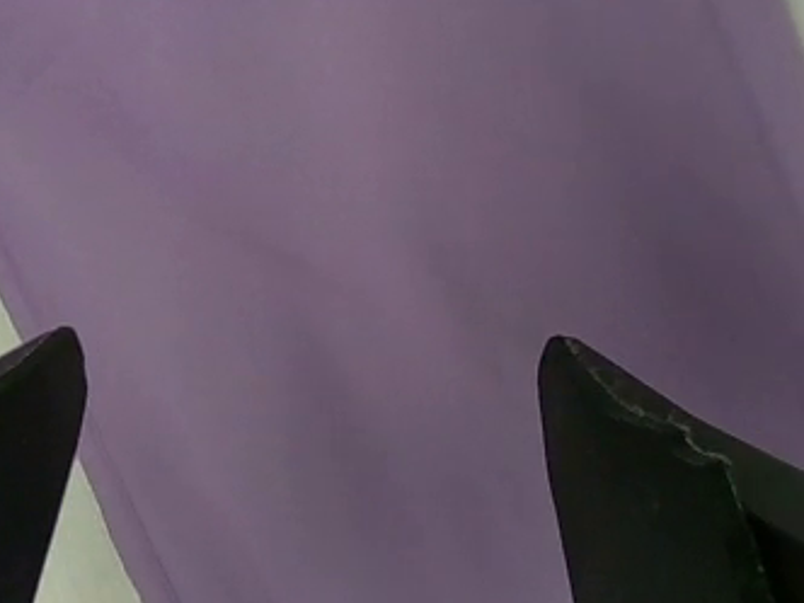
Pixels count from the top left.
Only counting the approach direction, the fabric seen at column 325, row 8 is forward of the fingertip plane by 5.6in.
